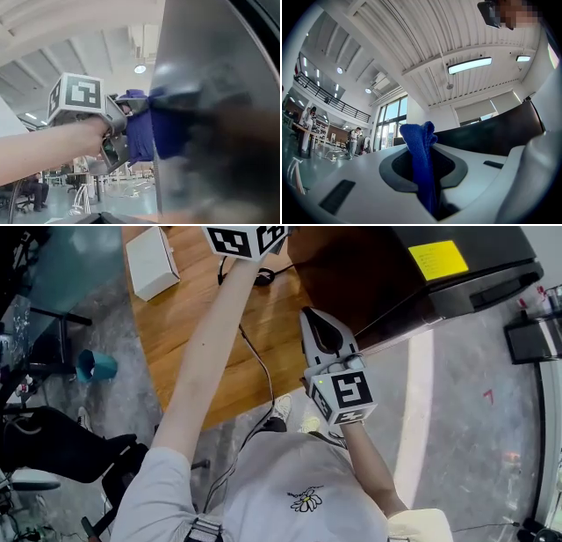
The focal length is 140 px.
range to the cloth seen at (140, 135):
11.6 inches
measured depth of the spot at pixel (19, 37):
53.5 inches
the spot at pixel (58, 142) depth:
6.5 inches
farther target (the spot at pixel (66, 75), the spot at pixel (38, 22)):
the spot at pixel (38, 22)
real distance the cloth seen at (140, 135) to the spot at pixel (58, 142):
6.7 inches
